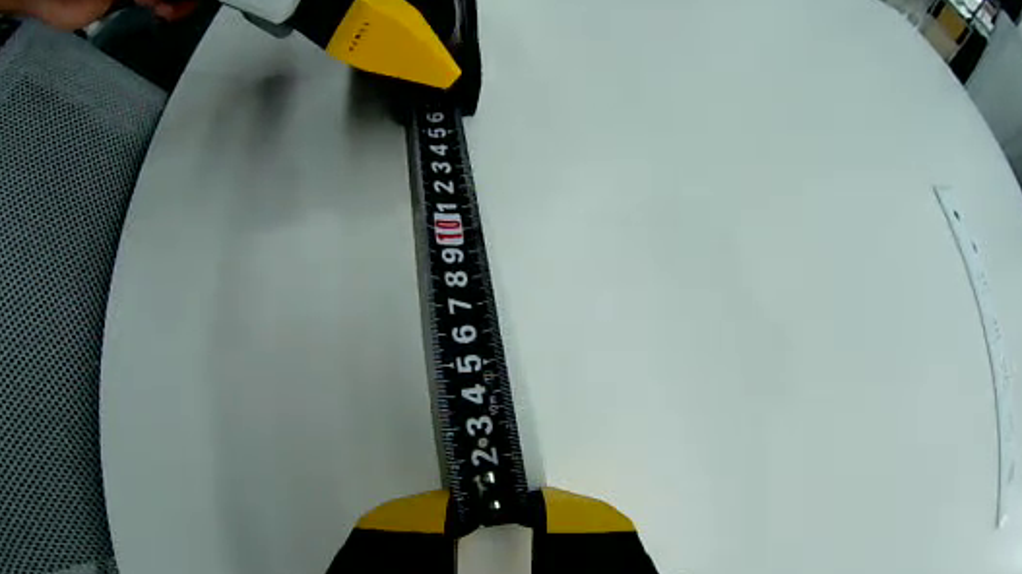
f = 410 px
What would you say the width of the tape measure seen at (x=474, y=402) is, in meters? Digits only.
0.022
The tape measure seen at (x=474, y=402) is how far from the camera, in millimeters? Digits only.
114
